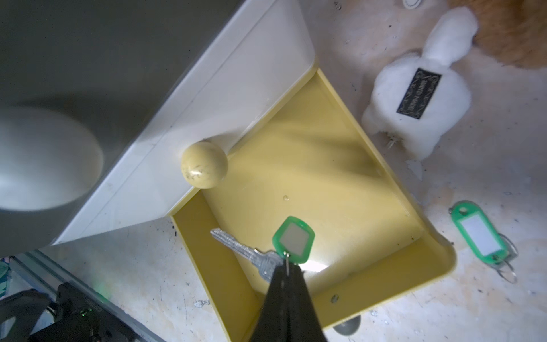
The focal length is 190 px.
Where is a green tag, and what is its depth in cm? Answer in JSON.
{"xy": [294, 242], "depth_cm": 10.5}
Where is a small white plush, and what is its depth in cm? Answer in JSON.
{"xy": [414, 97], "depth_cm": 14.2}
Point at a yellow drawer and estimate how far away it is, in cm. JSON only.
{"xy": [325, 177], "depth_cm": 20.2}
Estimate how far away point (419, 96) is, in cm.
14.1
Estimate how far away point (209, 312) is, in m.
0.253
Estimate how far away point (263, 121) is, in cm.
15.1
